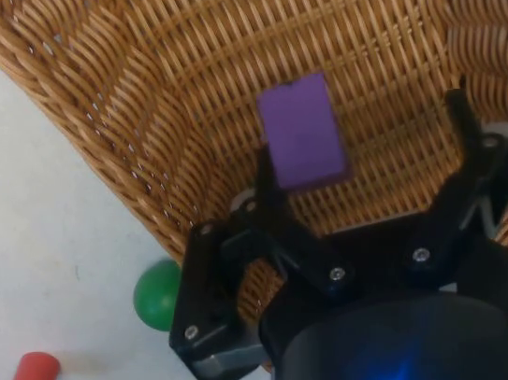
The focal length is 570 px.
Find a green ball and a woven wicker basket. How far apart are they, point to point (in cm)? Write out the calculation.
Green ball: at (157, 288), depth ≈ 34.7 cm
Woven wicker basket: at (149, 73), depth ≈ 26.6 cm
Offset in the image plane ≈ 11.1 cm
Depth offset = 34.7 - 26.6 = 8.1 cm
Straight-line distance = √(offset in the image plane² + depth offset²) = √(11.1² + 8.1²) = 13.7 cm
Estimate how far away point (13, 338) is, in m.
0.422
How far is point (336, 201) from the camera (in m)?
0.322
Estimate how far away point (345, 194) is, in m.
0.320
